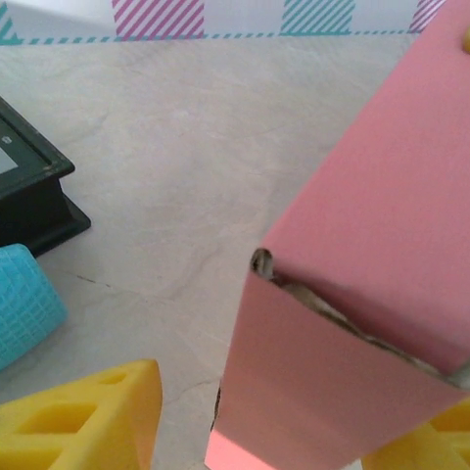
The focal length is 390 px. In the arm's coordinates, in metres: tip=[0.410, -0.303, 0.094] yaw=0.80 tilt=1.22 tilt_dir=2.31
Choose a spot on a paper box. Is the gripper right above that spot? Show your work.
Paper box: pixel (365, 313)
Going straight down, the gripper lands at: (255, 381)
Error right in the picture ~ 0.005 m
Error up in the picture ~ -0.013 m (measured parallel to the ground, though from here the point appears above the landing spot)
Picture right, in the arm's axes = (cos(yaw), sin(yaw)) = (cos(0.80), sin(0.80)) = (0.697, 0.717)
Picture up, in the arm's axes = (-sin(yaw), cos(yaw)) = (-0.717, 0.697)
Move = error right * picture right + error up * picture up = 0.005 * (0.697, 0.717) + (-0.013) * (-0.717, 0.697) = (0.013, -0.005) m
Target = tip + move = (0.410, -0.303) + (0.013, -0.005) = (0.423, -0.308) m
Distance to move = sqrt(0.013**2 + (-0.005)**2) = 0.014 m
Lined up (within 0.02 m)? 0.014 < 0.02, so yes
